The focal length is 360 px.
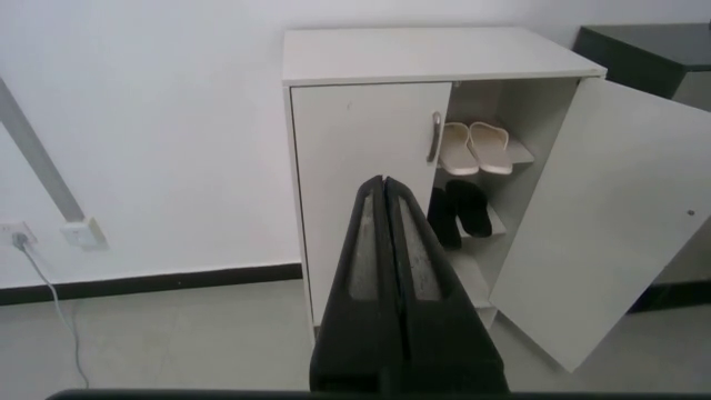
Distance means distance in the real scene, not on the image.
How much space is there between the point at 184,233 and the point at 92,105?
0.45m

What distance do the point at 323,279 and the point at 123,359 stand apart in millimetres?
748

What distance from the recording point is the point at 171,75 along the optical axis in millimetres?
869

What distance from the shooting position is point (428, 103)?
65.1 centimetres

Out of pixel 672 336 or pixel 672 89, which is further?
pixel 672 336

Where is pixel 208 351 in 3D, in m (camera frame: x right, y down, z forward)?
(-0.468, 0.473, 1.162)

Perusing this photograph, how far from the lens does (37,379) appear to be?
108.9 cm

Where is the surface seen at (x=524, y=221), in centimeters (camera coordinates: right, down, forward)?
(43.3, 4.5, 92.2)

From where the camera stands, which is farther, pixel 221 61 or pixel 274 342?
pixel 274 342

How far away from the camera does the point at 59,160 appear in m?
0.96

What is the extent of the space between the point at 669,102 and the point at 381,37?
0.54 metres

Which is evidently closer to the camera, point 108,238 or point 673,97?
point 673,97

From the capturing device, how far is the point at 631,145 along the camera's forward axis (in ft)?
2.18

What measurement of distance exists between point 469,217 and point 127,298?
1198 millimetres

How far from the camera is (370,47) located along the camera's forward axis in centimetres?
72.4

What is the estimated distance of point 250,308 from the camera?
1.27 m

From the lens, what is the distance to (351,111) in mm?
634

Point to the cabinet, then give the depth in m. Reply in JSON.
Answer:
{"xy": [367, 145], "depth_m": 0.683}
